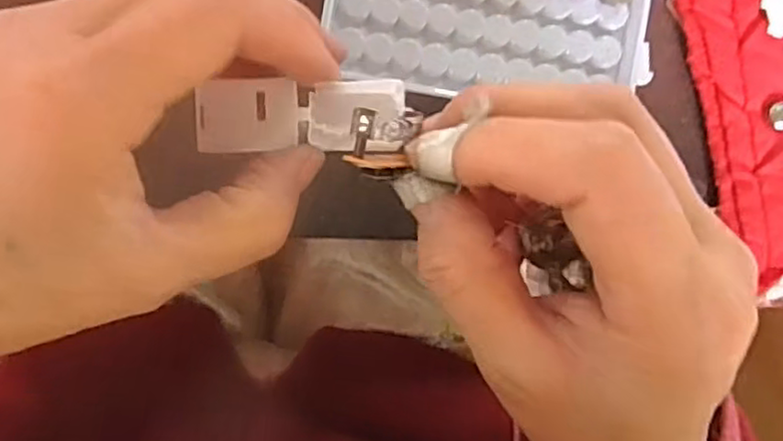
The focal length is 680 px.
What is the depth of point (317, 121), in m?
0.18
